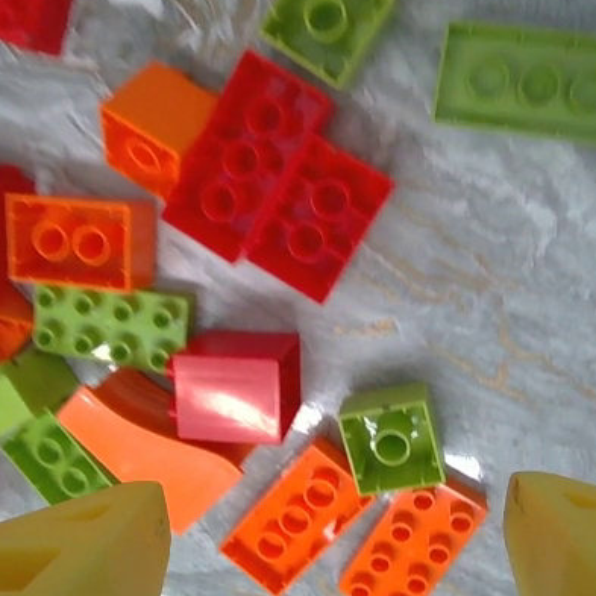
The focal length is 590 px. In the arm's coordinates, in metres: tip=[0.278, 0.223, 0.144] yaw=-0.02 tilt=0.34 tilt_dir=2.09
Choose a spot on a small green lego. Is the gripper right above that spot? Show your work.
Small green lego: at (388, 439)
Where the gripper would land: (396, 324)
Offset right in the picture ≈ -0.002 m
Offset up in the picture ≈ -0.040 m
Picture right, in the arm's axes = (cos(yaw), sin(yaw)) = (cos(-0.02), sin(-0.02)) = (1.000, -0.020)
Picture up, in the arm's axes = (-sin(yaw), cos(yaw)) = (0.020, 1.000)
Move = offset right × picture right + offset up × picture up = -0.002 × (1.000, -0.020) + (-0.040) × (0.020, 1.000) = (-0.003, -0.040) m
Target = tip + move = (0.278, 0.223) + (-0.003, -0.040) = (0.275, 0.183) m
Length of the move = √((-0.003)² + (-0.040)²) = 0.040 m
Lined up (within 0.02 m)? 0.040 ≥ 0.02, so no
